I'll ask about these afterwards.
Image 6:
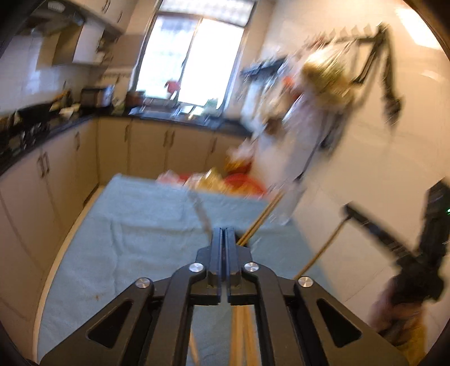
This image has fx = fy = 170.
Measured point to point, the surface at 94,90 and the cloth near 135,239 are 1448 millimetres apart.
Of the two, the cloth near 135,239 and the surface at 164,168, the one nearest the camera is the cloth near 135,239.
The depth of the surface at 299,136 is 706 millimetres.
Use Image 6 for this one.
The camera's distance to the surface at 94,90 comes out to 985 millimetres.
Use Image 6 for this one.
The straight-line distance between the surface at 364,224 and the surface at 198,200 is 508 millimetres.
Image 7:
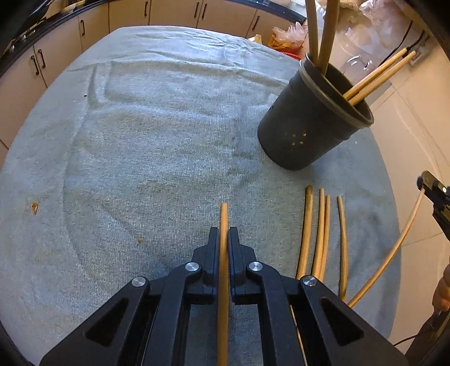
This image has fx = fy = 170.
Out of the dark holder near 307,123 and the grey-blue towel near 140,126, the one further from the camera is the grey-blue towel.
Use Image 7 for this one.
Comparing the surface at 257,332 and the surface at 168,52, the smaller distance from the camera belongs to the surface at 257,332.
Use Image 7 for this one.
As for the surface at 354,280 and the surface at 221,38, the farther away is the surface at 221,38.
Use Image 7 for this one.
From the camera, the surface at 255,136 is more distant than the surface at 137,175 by 50 millimetres.
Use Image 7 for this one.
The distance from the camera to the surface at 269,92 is 221 millimetres.
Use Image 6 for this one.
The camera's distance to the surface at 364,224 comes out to 146 millimetres.
